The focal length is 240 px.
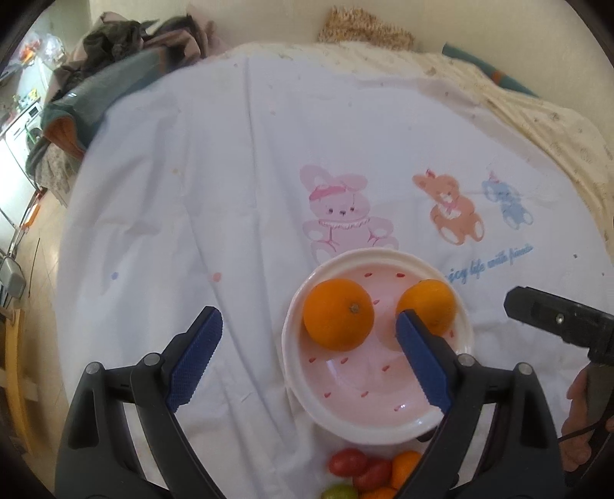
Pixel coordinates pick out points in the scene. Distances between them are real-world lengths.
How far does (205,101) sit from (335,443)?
1.845 feet

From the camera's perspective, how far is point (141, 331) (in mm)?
177

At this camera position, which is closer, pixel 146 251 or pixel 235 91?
pixel 146 251

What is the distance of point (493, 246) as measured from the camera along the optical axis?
270mm

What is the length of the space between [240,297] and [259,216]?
0.098 meters

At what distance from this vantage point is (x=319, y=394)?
0.175 metres

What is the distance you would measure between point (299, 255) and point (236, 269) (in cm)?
6.7

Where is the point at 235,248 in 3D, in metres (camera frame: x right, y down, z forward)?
(-0.078, 0.003, 0.245)

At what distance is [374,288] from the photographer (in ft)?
0.793

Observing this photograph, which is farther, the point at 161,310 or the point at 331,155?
the point at 331,155

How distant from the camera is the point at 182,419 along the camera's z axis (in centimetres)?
13.9

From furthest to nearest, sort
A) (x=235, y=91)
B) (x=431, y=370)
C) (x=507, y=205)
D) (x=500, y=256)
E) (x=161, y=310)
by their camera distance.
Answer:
(x=235, y=91)
(x=507, y=205)
(x=500, y=256)
(x=161, y=310)
(x=431, y=370)

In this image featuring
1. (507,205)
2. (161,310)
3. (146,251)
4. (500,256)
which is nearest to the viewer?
(161,310)

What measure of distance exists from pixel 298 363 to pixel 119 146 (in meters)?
0.356

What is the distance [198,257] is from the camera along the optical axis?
0.234m

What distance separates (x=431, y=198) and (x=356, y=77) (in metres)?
0.493

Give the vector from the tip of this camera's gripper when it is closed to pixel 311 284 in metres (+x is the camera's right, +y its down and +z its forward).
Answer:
(0.003, 0.001, 0.088)

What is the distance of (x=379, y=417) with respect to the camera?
16.8cm

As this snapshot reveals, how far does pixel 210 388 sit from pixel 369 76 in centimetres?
80.4

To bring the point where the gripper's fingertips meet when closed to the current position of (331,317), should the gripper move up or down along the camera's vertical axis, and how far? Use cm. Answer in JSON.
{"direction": "down", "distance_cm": 2.0}

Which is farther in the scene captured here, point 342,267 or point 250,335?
point 342,267

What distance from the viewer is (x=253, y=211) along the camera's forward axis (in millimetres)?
271

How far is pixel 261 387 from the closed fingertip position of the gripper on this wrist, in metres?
0.107

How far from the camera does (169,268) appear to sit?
220 millimetres

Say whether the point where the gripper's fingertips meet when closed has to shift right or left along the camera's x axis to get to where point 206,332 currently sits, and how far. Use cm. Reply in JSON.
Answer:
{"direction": "left", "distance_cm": 4.5}

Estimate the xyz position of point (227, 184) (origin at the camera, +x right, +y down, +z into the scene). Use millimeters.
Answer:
(-104, -81, 288)

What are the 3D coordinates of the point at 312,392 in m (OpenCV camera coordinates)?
(0.004, 0.123, 0.171)
